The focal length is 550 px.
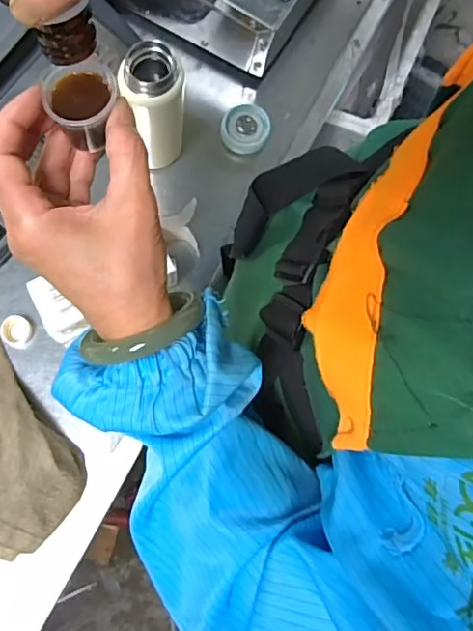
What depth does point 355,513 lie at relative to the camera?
0.265 metres

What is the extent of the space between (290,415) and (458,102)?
0.231 m

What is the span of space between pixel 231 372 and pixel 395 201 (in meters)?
0.116

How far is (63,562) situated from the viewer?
509 mm

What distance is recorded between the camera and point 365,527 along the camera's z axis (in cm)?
25.8

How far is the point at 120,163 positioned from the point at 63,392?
0.428ft

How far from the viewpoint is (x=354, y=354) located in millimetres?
262

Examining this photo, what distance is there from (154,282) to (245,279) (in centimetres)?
16.0

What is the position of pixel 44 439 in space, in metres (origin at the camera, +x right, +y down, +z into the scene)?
(-0.183, 0.114, 0.503)

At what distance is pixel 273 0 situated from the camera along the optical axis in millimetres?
571

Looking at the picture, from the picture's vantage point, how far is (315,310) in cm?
28.7

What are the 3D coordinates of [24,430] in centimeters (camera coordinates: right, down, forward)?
(-20.1, 10.5, 49.7)

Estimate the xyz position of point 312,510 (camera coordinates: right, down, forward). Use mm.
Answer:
(38, 107, 330)

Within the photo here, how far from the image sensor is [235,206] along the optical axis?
623 mm

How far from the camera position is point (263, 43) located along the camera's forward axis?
24.25 inches

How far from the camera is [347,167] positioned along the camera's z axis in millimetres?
382

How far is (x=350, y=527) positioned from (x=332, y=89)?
20.12 inches
